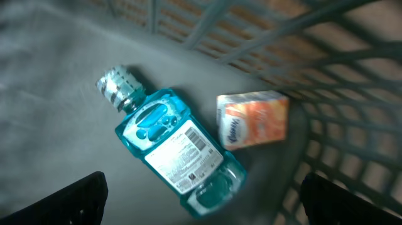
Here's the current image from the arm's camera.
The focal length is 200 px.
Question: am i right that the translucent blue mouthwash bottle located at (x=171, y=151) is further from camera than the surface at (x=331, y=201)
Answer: Yes

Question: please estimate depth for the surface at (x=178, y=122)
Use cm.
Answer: 19.7

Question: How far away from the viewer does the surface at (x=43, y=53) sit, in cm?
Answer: 19.3

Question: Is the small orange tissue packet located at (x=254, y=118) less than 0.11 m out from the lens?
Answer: No

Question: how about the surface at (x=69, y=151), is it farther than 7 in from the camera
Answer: Yes

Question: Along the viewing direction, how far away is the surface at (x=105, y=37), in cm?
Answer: 20.0

